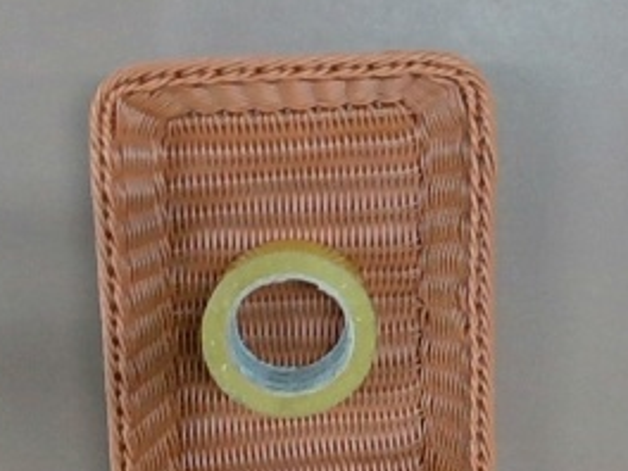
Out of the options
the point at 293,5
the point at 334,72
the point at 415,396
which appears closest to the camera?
the point at 334,72

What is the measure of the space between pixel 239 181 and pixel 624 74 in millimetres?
267

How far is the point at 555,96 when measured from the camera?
0.614 meters

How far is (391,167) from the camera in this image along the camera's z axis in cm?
61.8

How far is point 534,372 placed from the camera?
645 mm

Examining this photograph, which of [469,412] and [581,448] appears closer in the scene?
[469,412]

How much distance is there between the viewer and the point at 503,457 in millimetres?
655

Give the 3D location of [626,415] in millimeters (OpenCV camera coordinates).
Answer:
(221, 126, 649)

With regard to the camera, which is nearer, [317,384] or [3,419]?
[317,384]

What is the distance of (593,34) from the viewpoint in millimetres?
608

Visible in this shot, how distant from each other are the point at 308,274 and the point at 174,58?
170 millimetres

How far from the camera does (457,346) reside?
60.0cm

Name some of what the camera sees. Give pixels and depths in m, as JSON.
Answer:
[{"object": "basket", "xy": [122, 341], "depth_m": 0.583}, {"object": "tape", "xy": [293, 334], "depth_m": 0.638}]

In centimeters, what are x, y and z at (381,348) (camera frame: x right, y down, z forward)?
(4.7, 7.8, 64.0)

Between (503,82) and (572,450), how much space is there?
0.868ft

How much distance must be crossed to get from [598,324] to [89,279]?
35.4 centimetres

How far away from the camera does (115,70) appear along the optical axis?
0.613 metres

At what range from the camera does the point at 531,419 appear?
0.650 m
